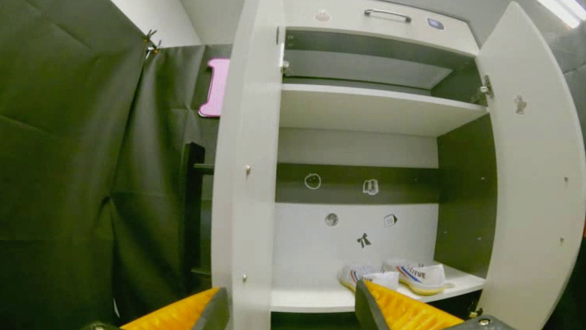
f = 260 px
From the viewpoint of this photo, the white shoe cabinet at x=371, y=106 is 21.0 inches away.
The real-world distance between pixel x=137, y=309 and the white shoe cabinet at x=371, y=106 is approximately 54.6 inches.
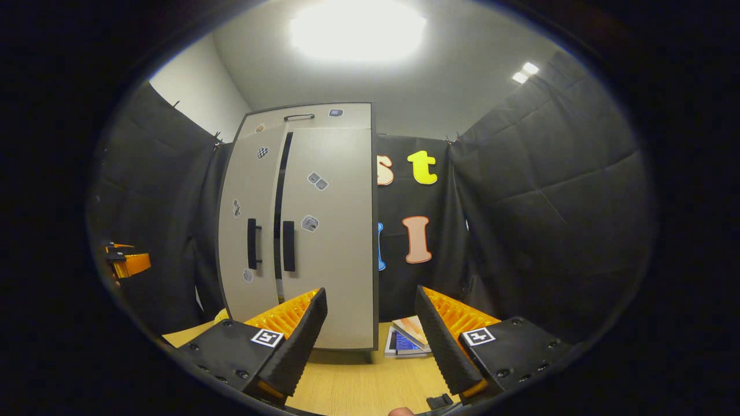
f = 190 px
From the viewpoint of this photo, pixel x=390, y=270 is 40.6 inches away.
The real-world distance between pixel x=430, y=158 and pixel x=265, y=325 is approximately 52.3 inches.
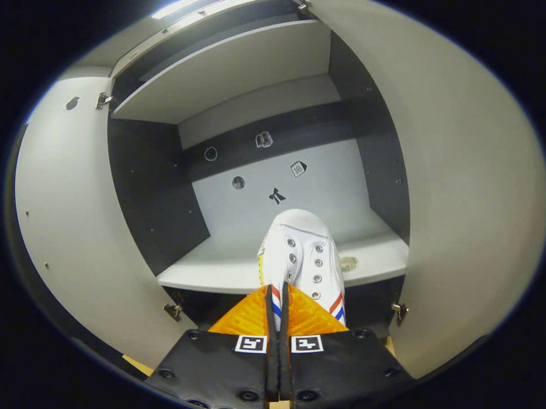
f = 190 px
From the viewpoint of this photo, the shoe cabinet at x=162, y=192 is 16.2 inches away.
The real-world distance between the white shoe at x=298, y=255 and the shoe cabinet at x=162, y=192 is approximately 16.2 inches.
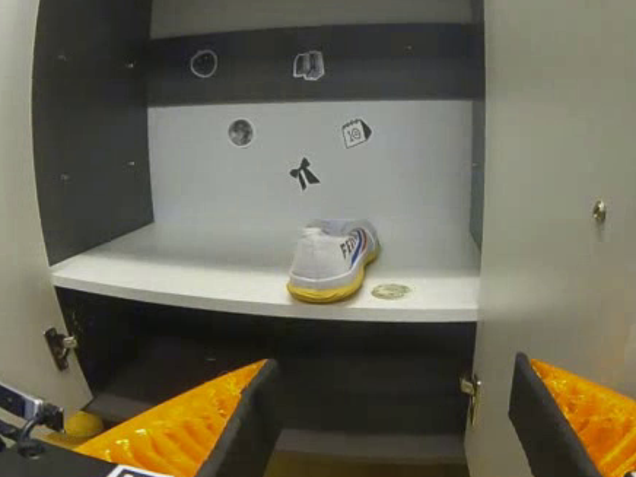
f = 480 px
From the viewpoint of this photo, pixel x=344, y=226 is 20.1 inches away.
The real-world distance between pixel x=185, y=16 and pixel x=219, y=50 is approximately 3.6 inches.
